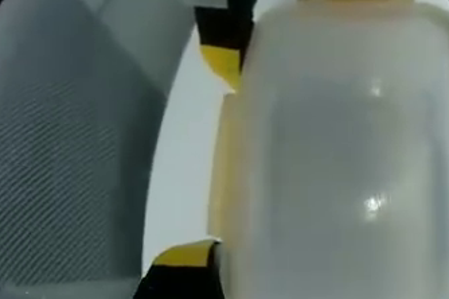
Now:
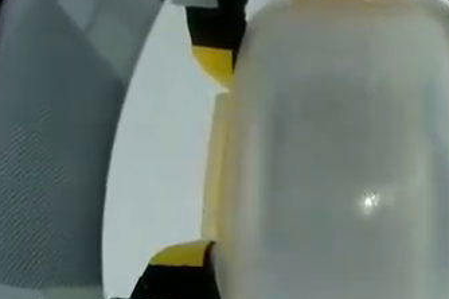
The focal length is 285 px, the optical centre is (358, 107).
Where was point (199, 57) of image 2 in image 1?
moved
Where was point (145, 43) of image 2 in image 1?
out of view
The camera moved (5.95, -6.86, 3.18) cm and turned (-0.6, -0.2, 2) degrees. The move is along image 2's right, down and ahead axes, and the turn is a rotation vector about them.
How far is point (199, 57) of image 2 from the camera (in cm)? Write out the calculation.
Match in image 1: it moved, so can't triangulate
Depth ≈ 12.1 cm
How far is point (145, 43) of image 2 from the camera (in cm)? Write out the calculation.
Match in image 1: out of view, so can't triangulate
Depth ≈ 22.4 cm
